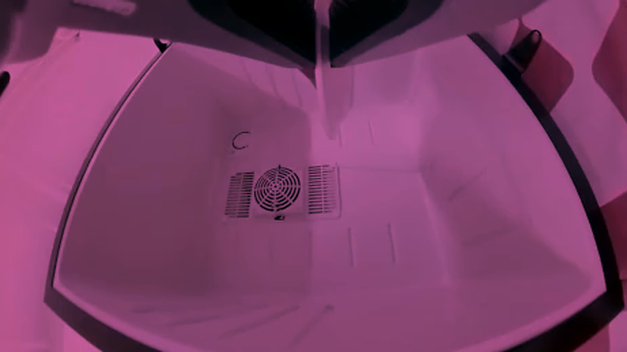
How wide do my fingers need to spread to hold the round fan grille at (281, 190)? 8.7 centimeters
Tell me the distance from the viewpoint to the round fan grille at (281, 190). 35.2 centimeters
